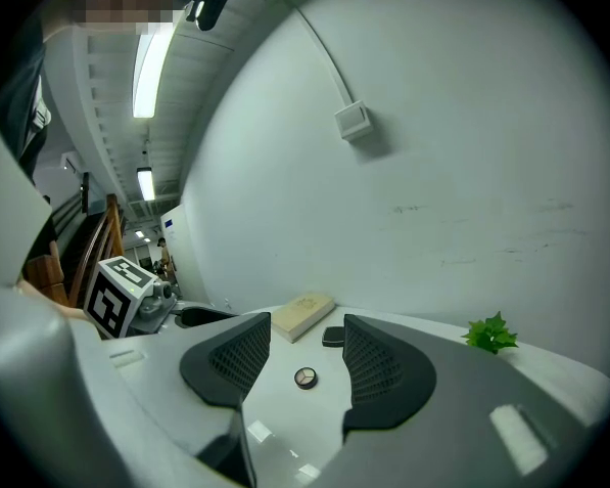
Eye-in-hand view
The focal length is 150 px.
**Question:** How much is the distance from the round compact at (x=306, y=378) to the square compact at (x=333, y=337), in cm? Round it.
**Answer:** 14 cm

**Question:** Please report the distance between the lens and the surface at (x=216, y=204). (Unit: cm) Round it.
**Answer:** 115 cm

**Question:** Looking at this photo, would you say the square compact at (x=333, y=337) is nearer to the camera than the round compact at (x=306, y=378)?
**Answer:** no

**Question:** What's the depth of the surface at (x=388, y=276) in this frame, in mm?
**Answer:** 419 mm

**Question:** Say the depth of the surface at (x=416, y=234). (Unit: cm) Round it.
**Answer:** 35 cm

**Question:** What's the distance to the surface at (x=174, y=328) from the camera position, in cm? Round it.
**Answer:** 13 cm

